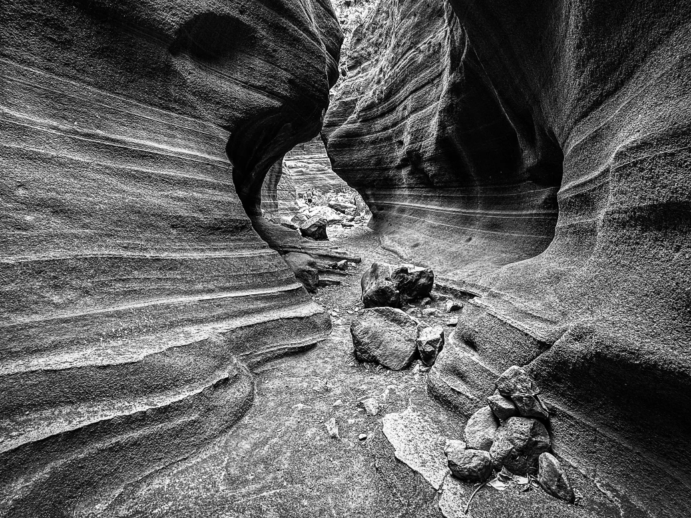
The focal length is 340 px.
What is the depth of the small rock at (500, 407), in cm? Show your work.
Edges: (491, 395), (506, 420)
Real size ≈ 18.8 cm
Apparent size = √((506 − 491)² + (420 − 395)²) = 29 px
Depth = focal length × real size ÷ apparent size = 340 × 18.8 ÷ 29 = 220.4 cm
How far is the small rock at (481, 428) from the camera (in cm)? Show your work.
Edges: (486, 405), (486, 451)
Real size ≈ 29.4 cm
Apparent size = 451 − 405 = 46 px
Depth = focal length × real size ÷ apparent size = 340 × 29.4 ÷ 46 = 217.3 cm
